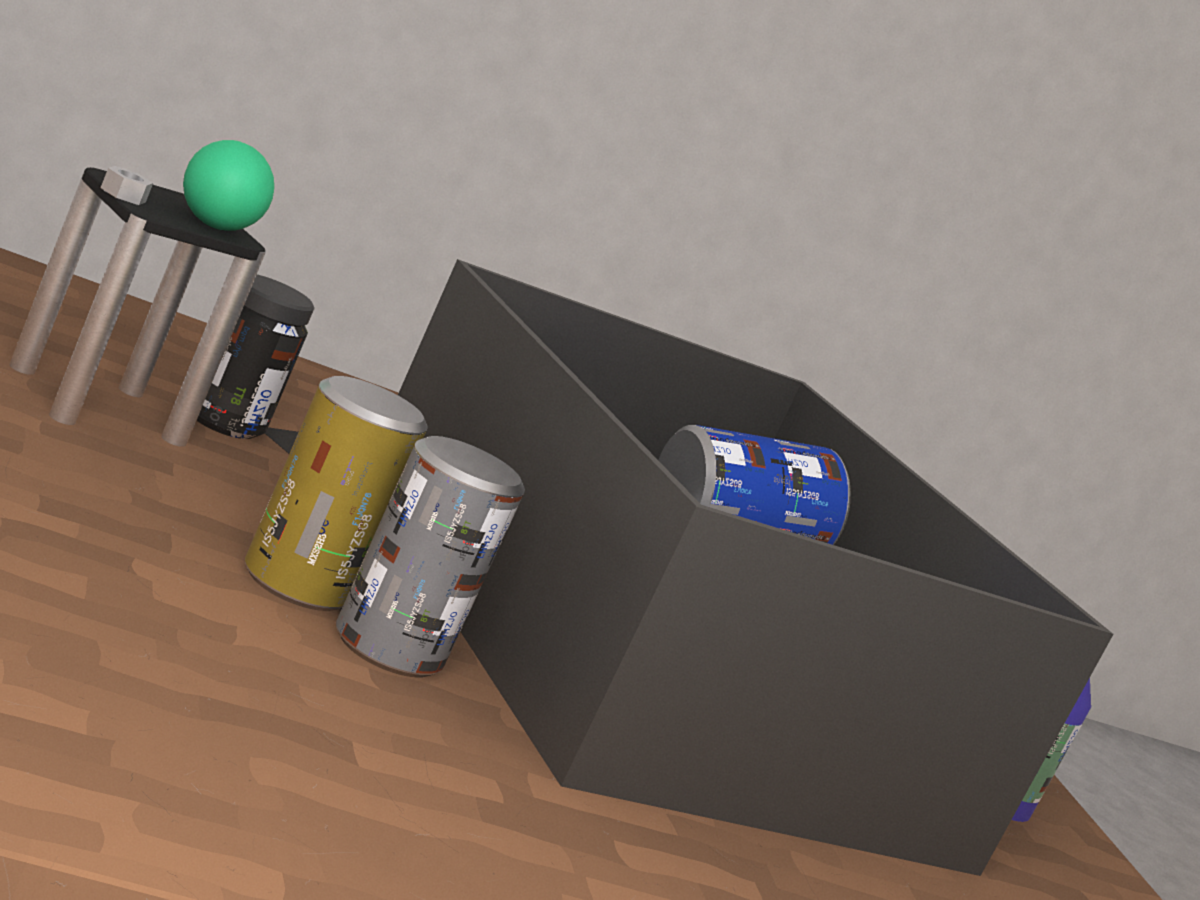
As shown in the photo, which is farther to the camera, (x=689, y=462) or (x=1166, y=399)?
(x=1166, y=399)

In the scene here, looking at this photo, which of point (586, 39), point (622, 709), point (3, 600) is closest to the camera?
point (3, 600)

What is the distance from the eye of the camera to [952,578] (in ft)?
4.250

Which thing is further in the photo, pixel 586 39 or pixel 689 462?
pixel 586 39

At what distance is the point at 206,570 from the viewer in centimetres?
112.9

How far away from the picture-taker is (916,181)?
4151 millimetres

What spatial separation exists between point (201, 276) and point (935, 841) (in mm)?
2776

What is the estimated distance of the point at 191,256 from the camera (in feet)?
4.364

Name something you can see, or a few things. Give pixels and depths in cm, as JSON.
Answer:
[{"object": "can", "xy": [429, 556], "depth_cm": 108.7}, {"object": "nut", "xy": [126, 185], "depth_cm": 123.0}]

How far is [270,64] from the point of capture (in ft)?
11.898

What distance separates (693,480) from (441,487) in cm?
23.3

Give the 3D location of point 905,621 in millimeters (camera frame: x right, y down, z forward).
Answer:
(169, 95, 1108)

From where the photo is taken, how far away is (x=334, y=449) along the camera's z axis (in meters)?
1.113

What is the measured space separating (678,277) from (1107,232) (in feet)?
3.264

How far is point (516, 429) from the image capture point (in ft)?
4.000

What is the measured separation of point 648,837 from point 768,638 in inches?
4.86

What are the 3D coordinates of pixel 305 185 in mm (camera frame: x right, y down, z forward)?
(-548, -492, 3734)

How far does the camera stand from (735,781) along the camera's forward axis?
1.108 metres
